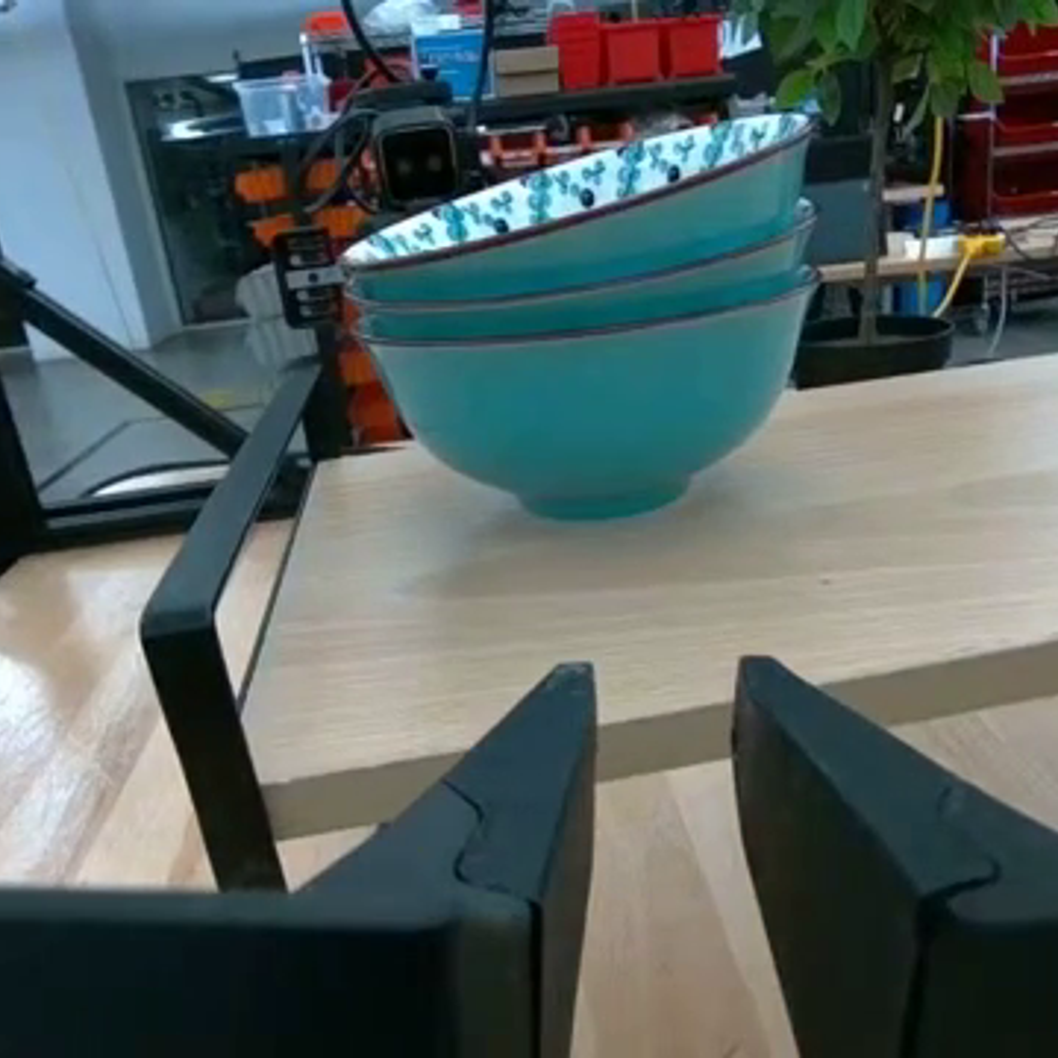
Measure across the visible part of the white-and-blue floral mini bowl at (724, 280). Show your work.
Real size ≈ 10.1 cm
Edges: (374, 336), (803, 246)
Apparent size = √((803 − 374)² + (336 − 246)²) = 438 px
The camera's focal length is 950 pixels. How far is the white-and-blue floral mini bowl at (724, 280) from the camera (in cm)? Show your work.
Depth = focal length × real size ÷ apparent size = 950 × 10.1 ÷ 438 = 21.9 cm
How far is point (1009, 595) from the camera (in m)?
0.19
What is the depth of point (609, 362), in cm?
20.5
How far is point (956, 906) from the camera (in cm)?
5.6
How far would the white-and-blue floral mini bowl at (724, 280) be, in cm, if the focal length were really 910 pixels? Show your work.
Depth = focal length × real size ÷ apparent size = 910 × 10.1 ÷ 438 = 21.0 cm
